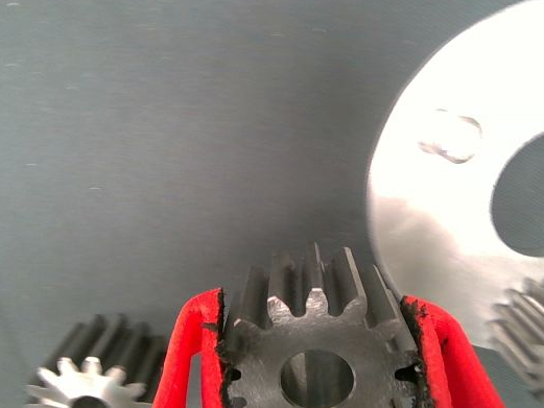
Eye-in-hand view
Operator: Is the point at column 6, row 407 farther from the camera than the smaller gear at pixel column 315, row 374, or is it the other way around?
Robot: point at column 6, row 407
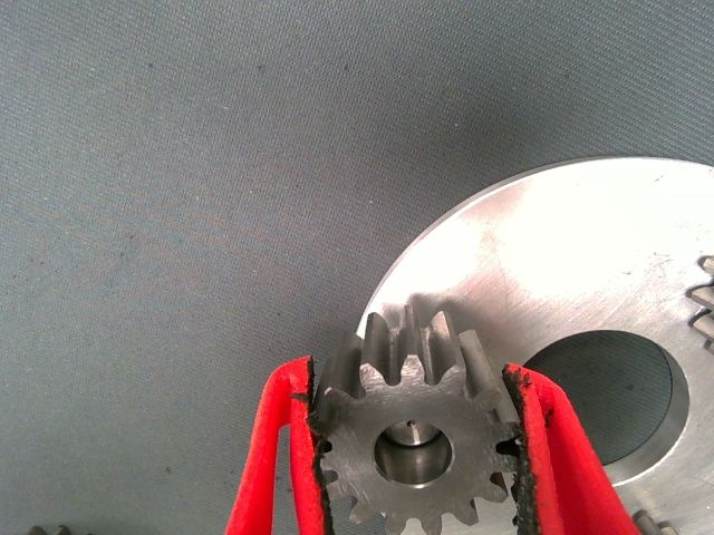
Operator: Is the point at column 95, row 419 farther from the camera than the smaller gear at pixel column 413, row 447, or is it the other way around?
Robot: point at column 95, row 419
